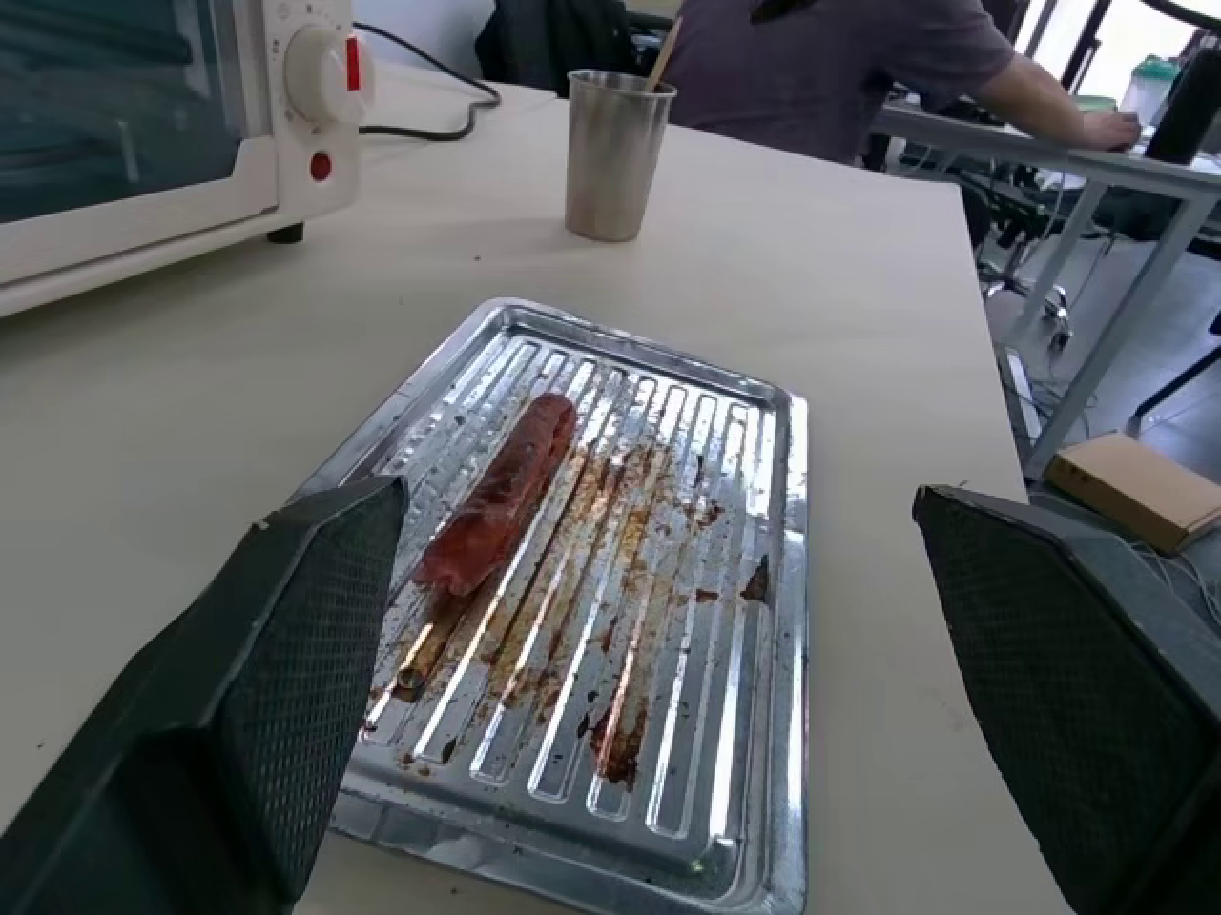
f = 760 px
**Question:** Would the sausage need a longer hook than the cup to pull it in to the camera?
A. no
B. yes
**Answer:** A

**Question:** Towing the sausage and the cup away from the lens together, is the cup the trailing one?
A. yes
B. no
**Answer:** B

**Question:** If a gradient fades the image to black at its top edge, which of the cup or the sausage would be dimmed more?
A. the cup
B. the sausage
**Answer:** A

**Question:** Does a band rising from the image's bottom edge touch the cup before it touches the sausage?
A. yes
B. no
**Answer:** B

